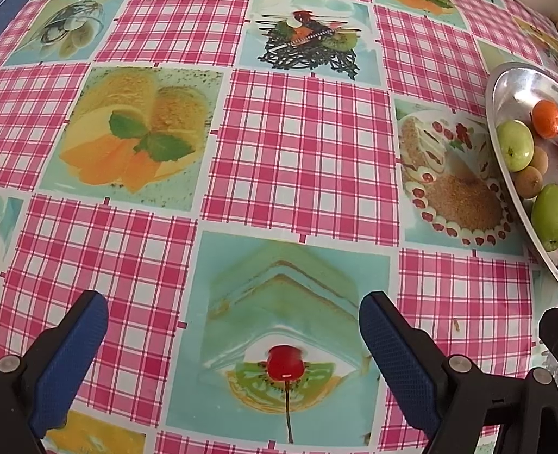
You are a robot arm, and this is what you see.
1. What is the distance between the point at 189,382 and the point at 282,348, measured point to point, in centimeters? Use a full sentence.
A straight line from the point at 189,382 to the point at 282,348 would be 5.4 centimeters long.
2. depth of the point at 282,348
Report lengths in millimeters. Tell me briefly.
The point at 282,348 sits 174 millimeters from the camera.
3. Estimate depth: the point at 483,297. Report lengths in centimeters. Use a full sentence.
The distance between the lens and the point at 483,297 is 19.5 centimeters.
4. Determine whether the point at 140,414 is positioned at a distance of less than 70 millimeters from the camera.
No
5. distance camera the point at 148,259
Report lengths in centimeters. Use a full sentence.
Measured from the camera, the point at 148,259 is 18.2 centimeters away.
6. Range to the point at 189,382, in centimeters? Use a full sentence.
From where the picture was taken, the point at 189,382 is about 16.2 centimeters away.
